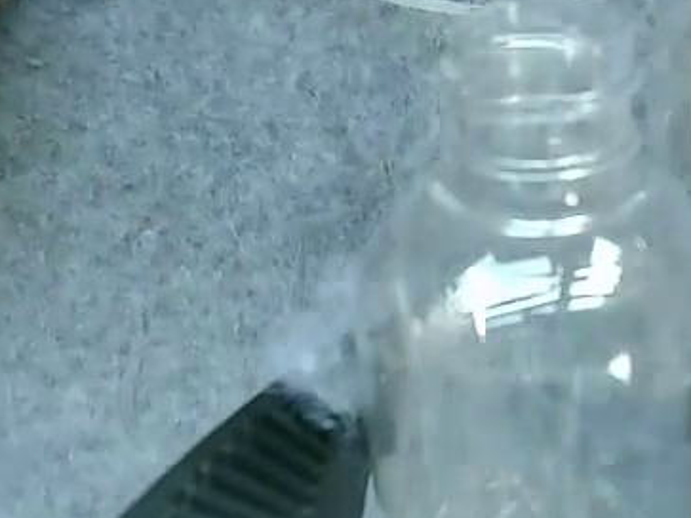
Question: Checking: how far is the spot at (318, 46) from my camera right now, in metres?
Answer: About 0.212 m

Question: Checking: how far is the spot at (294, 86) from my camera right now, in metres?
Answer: About 0.216 m

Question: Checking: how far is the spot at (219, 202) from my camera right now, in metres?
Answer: About 0.228 m

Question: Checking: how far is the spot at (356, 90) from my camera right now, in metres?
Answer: About 0.214 m

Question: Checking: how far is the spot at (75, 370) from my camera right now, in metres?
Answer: About 0.249 m

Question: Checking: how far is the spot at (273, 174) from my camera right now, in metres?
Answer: About 0.224 m

